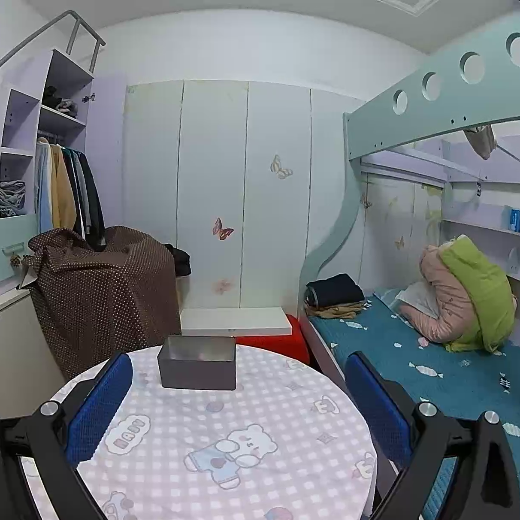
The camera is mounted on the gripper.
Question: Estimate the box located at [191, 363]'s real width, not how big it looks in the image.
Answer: 5.5 inches

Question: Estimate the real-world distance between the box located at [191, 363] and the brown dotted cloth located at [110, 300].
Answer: 20.7 inches

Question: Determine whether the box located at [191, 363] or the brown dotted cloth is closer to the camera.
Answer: the box

